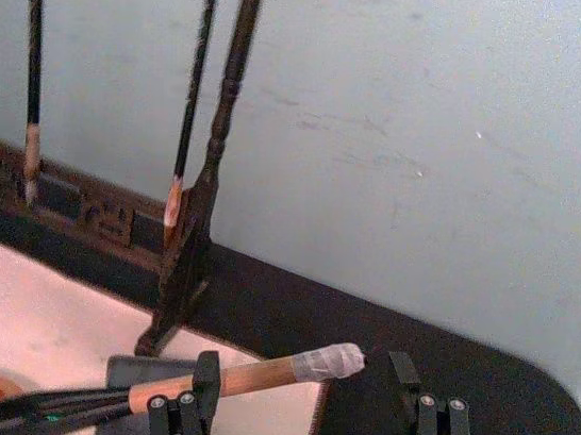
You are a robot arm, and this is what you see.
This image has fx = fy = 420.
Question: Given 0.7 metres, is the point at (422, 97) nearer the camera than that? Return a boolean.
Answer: true

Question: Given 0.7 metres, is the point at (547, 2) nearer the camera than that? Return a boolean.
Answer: true

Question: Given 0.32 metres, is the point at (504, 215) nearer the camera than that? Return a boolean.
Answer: false

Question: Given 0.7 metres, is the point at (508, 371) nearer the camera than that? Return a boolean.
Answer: true

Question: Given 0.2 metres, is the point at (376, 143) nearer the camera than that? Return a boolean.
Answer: false

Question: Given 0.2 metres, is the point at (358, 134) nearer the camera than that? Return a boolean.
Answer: false

